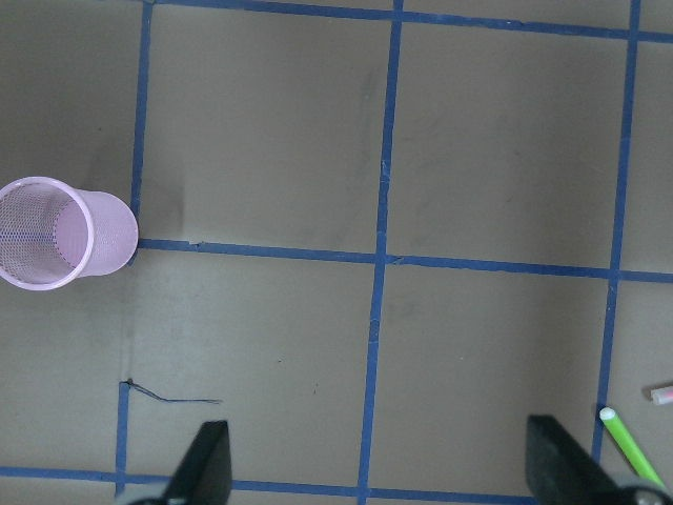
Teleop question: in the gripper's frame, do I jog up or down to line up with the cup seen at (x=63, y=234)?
up

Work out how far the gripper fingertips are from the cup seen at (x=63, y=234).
42.9 cm

